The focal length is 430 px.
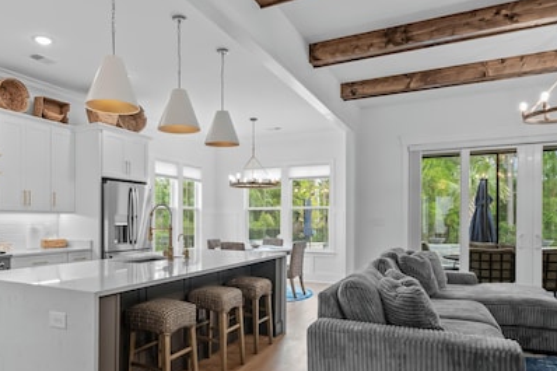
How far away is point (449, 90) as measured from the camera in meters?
6.36

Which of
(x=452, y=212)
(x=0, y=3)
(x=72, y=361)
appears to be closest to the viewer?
(x=72, y=361)

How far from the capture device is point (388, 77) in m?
5.93

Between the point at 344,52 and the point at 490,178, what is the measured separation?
3.17 m

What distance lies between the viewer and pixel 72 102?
5.47m

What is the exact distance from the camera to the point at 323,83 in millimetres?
5265

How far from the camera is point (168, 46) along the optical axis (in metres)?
4.11

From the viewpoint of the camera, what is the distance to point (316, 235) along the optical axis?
840 centimetres

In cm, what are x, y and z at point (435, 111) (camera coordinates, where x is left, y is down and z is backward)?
(-223, -104, -670)

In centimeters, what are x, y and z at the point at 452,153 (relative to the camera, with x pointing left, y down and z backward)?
(-248, -44, -669)

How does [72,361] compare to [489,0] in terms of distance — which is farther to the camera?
[489,0]

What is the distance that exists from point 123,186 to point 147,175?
62cm

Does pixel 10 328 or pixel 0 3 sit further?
pixel 0 3

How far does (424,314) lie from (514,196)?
176 inches

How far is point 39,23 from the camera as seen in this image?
3530 mm

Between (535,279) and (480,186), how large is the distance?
54.6 inches

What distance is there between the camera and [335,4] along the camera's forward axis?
3.93m

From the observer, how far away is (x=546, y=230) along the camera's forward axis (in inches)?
240

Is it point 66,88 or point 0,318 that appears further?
point 66,88

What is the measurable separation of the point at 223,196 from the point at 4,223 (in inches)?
198

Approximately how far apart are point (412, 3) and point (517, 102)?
3.13 m

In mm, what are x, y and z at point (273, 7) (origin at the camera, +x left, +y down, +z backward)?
(63, -1470, -3770)

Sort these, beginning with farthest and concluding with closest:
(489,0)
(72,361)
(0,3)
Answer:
1. (489,0)
2. (0,3)
3. (72,361)
